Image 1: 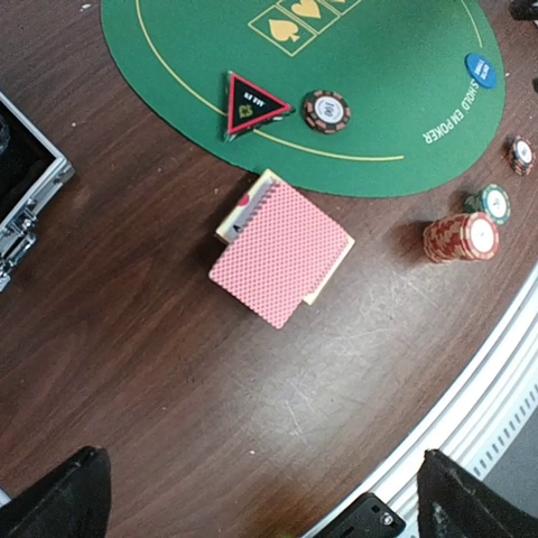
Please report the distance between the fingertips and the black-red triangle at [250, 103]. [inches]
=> 11.2 in
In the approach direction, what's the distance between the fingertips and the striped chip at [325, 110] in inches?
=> 10.9 in
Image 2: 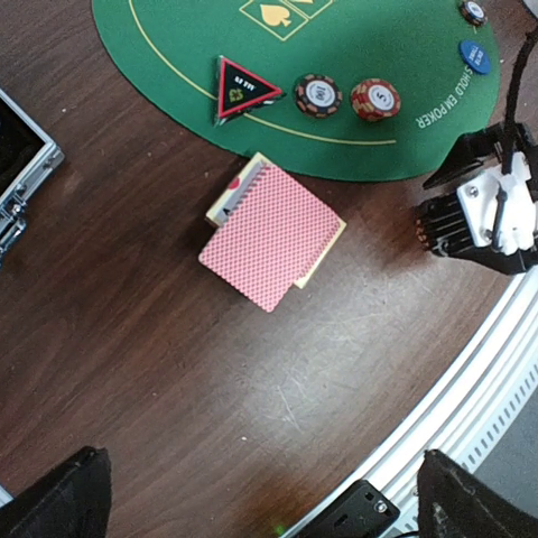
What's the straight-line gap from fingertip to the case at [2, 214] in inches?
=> 9.9 in
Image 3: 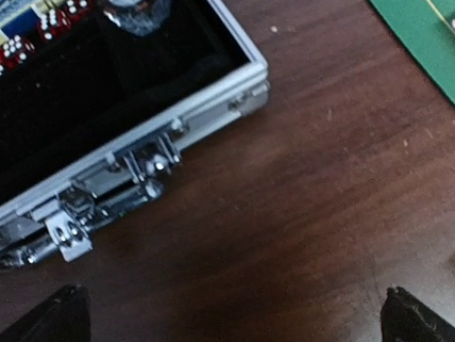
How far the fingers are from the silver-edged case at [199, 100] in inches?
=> 2.9 in
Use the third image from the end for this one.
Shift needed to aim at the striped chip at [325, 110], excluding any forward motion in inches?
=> right by 2.2 in, then up by 3.8 in
